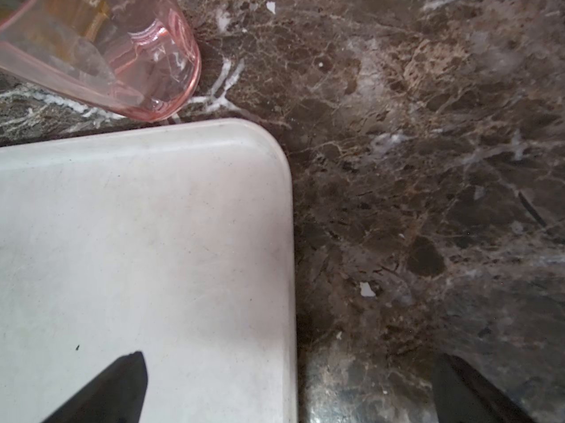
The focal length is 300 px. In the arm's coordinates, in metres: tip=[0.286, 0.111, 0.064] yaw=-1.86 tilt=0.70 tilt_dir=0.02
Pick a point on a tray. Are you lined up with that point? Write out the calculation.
Tray: at (94, 211)
Spot straight below the gripper: (314, 333)
Error right in the image: about -0.133 m
Error up in the image: about 0.058 m
Image right, in the arm's axes = (cos(yaw), sin(yaw)) = (cos(-1.86), sin(-1.86)) = (-0.285, -0.958)
Image up, in the arm's axes = (-sin(yaw), cos(yaw)) = (0.958, -0.285)
Move = error right * image right + error up * image up = -0.133 * (-0.285, -0.958) + 0.058 * (0.958, -0.285) = (0.093, 0.111) m
Target = tip + move = (0.286, 0.111) + (0.093, 0.111) = (0.379, 0.222) m
Length of the move = sqrt(0.093^2 + 0.111^2) = 0.145 m
Lined up (within 0.02 m)? 0.145 >= 0.02, so no
